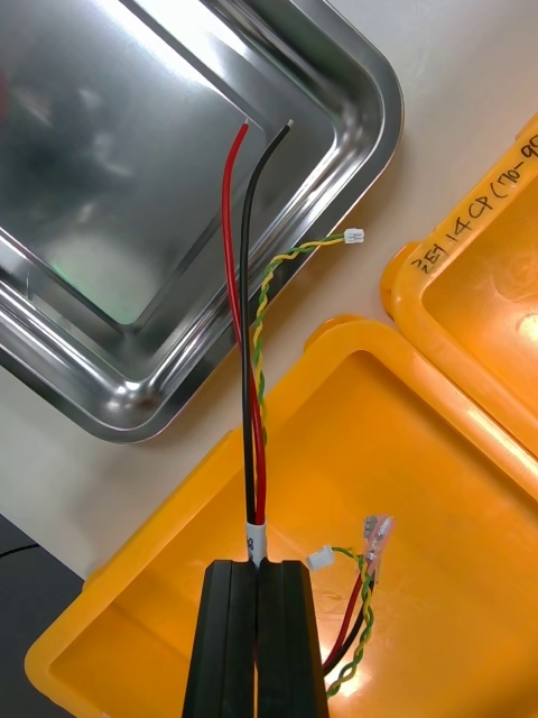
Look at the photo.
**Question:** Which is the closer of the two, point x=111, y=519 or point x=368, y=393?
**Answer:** point x=368, y=393

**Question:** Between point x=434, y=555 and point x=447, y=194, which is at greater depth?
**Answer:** point x=434, y=555

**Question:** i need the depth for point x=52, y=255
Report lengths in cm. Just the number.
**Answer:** 27.3

